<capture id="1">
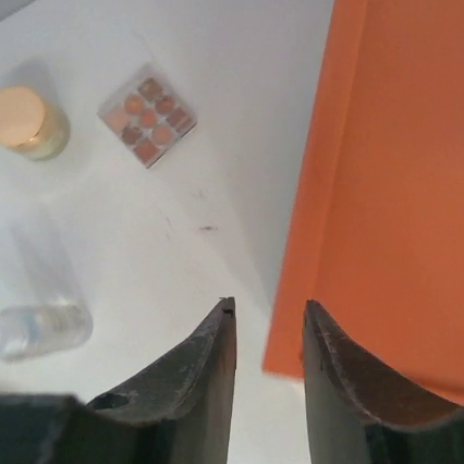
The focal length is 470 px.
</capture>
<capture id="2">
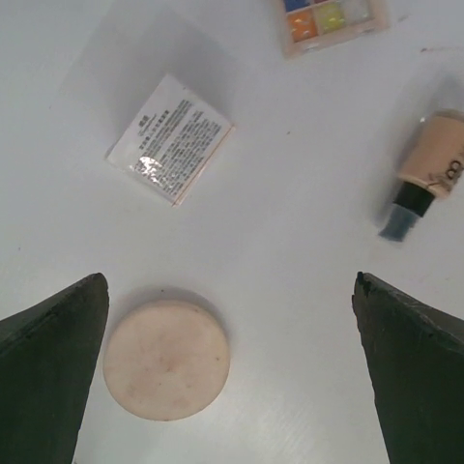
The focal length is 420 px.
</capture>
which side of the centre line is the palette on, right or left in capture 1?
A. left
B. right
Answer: A
